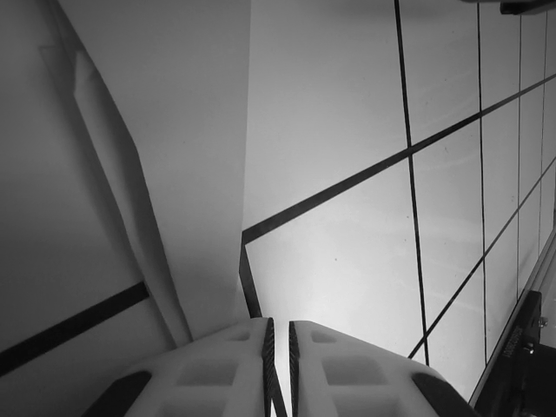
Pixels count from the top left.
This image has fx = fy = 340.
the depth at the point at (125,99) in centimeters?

6.6 centimeters.

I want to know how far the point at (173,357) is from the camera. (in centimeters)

7.0 centimeters.

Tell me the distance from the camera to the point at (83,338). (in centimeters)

6.7 centimeters.

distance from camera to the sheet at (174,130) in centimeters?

7.4 centimeters.

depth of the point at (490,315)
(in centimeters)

27.4 centimeters.

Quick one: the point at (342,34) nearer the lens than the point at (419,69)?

Yes.

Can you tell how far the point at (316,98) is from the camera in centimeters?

10.8 centimeters.

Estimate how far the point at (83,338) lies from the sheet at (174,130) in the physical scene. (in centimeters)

4.6 centimeters.

